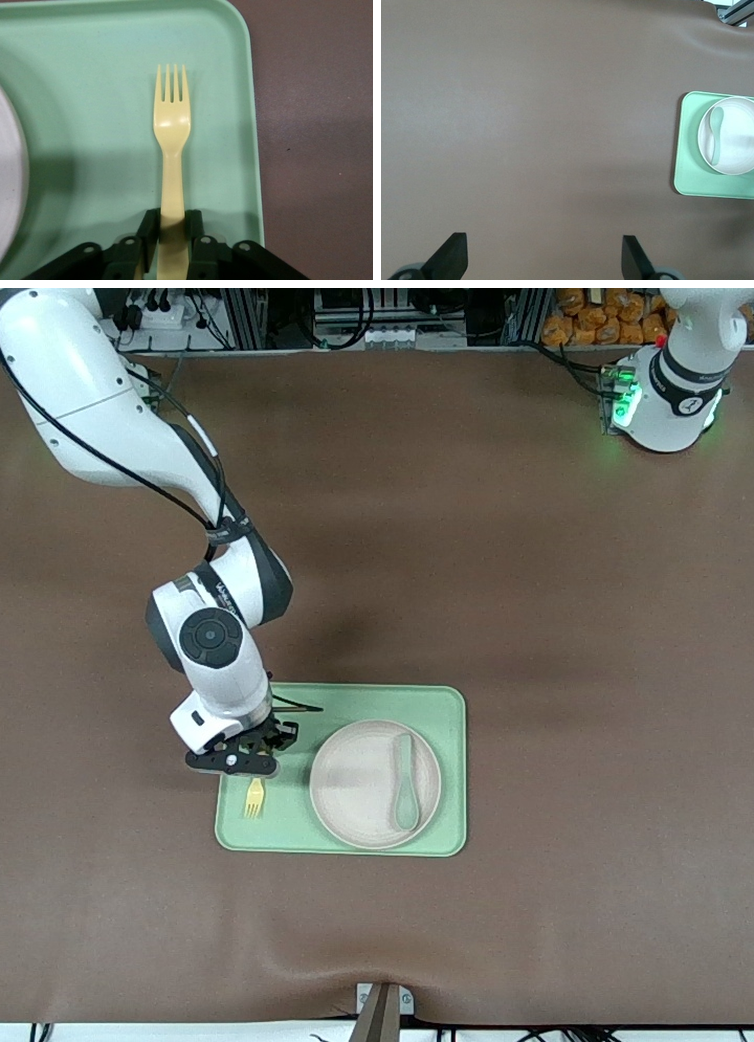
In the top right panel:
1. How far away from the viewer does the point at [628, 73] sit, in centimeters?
66.6 centimeters
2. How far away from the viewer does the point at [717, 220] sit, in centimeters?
69.4 centimeters
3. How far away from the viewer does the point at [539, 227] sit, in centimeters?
64.3 centimeters
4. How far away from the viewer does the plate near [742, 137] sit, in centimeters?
68.2 centimeters
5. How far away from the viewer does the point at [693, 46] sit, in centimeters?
68.4 centimeters
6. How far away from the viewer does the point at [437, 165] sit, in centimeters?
61.7 centimeters
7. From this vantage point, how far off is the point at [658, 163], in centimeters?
67.6 centimeters
